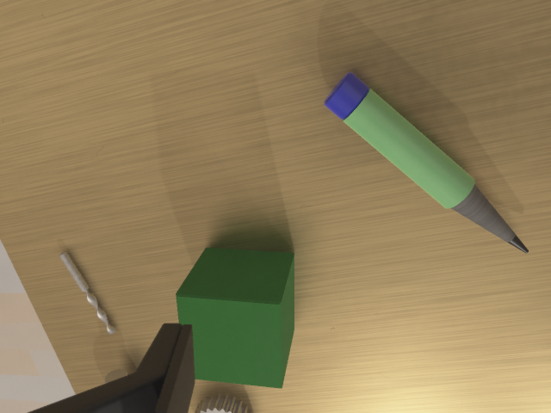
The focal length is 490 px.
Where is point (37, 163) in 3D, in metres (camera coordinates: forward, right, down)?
(0.263, -0.129, -0.024)

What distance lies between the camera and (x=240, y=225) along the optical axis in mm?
257

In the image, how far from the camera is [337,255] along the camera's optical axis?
0.254m

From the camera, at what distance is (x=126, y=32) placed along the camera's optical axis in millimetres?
228

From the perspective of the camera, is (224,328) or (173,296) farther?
(173,296)

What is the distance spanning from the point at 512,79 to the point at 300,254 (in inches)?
5.08

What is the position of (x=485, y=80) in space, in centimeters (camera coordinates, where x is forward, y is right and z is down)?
(21.1, 9.1, -5.5)

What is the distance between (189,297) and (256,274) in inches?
1.36

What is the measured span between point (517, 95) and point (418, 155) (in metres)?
0.051

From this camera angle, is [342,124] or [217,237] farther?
[217,237]

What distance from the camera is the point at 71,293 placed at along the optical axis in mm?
293

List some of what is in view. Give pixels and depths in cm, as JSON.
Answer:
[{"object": "marker", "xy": [415, 155], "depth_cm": 21.0}, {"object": "block", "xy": [240, 315], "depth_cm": 21.9}]

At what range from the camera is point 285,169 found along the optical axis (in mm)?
241

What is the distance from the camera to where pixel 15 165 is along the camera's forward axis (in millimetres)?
265

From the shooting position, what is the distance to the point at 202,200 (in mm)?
255

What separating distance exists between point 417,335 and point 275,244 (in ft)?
0.302

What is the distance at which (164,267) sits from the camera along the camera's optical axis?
0.275m

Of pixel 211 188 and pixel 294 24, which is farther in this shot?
pixel 211 188
